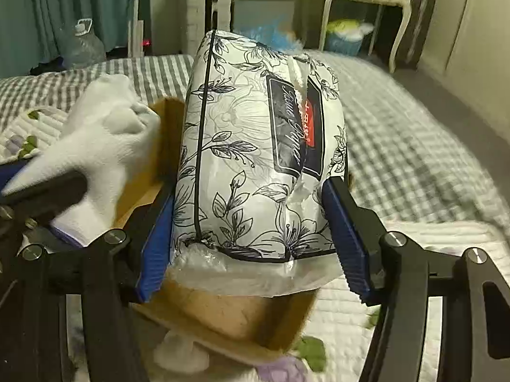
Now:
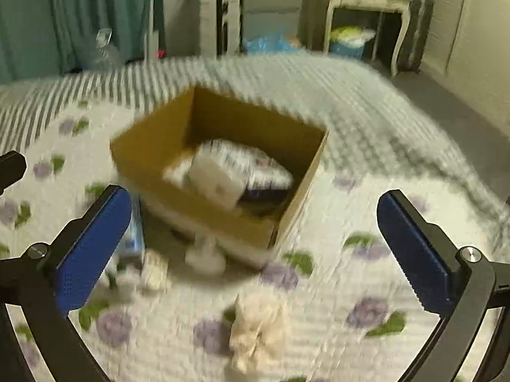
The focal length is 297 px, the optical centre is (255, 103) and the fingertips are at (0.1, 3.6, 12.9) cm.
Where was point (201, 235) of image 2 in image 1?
[174, 334]
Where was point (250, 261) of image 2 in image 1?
[242, 363]
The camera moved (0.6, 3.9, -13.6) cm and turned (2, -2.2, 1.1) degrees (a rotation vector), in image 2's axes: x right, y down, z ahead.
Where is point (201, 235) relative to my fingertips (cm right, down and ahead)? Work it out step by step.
Same point in image 1: (174, 334)
Lens distortion: too large to triangulate
Estimated depth ≈ 30.3 cm
Right of the camera ≈ -6.0 cm
Down from the camera ≈ 14.8 cm
From the fingertips = (right, down, depth) - fingertips = (-6.0, 14.8, 30.3) - (0.1, 3.6, 12.9) = (-6.1, 11.2, 17.4) cm
Between the fingers? no
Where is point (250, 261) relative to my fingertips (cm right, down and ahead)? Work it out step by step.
Same point in image 1: (242, 363)
Lens distortion: too large to triangulate
Estimated depth ≈ 30.1 cm
Right of the camera ≈ -0.6 cm
Down from the camera ≈ 18.0 cm
From the fingertips = (right, down, depth) - fingertips = (-0.6, 18.0, 30.1) - (0.1, 3.6, 12.9) = (-0.7, 14.4, 17.2) cm
Between the fingers? no
